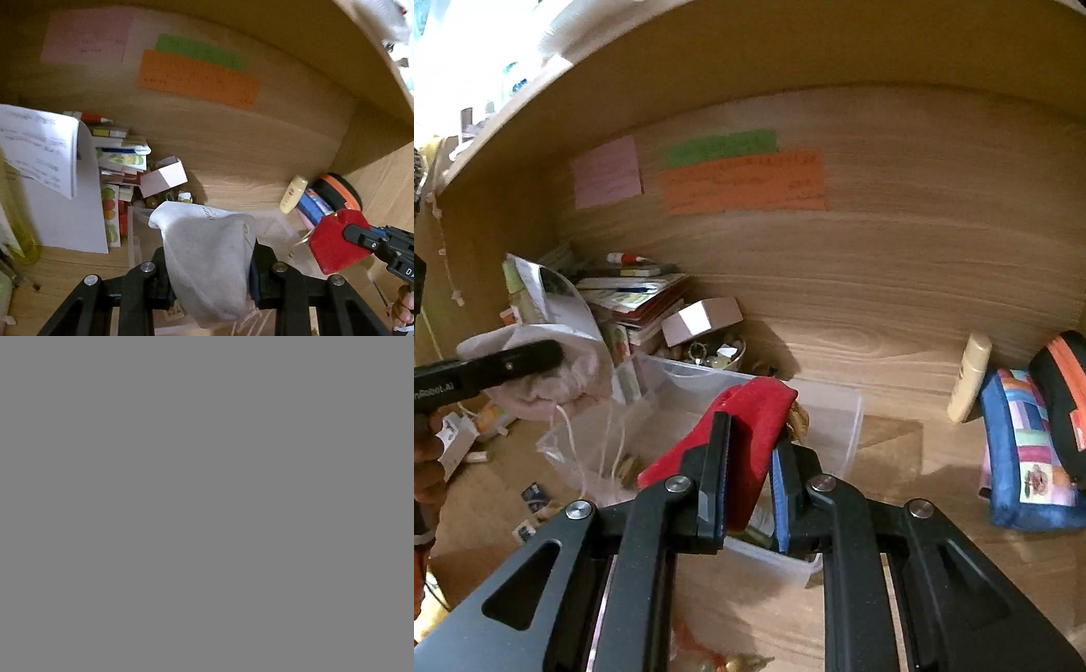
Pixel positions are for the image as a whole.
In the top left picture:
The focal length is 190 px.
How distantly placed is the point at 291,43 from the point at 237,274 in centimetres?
31.4

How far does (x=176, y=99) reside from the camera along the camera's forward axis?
0.29 m

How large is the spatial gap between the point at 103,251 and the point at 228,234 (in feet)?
0.79

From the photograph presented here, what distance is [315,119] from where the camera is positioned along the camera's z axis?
0.39 meters

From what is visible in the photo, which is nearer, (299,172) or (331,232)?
(331,232)

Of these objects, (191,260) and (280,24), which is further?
(280,24)

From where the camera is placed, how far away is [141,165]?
0.22 m

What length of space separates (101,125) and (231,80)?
216 mm

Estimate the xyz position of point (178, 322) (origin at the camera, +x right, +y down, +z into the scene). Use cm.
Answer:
(-3.7, 18.6, 17.8)

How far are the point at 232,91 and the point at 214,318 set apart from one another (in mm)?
316

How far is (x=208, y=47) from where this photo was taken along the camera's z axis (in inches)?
10.24

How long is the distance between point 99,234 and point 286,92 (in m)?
0.40

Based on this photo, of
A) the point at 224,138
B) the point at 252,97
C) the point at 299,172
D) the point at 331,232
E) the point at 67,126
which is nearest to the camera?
the point at 67,126

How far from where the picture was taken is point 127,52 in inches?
9.13

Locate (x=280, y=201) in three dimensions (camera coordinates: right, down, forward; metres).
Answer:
(0.197, 0.088, 0.487)

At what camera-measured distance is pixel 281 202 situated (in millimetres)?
459

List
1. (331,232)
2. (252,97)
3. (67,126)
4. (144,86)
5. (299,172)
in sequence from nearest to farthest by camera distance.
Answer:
(67,126) → (331,232) → (144,86) → (252,97) → (299,172)

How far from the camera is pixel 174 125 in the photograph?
1.031ft

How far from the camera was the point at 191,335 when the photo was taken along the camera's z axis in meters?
0.17

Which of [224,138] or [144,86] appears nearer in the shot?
[144,86]

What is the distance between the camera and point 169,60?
0.26m

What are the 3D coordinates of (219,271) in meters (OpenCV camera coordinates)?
(0.005, 0.042, 0.071)

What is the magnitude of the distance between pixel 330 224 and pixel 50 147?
270 millimetres
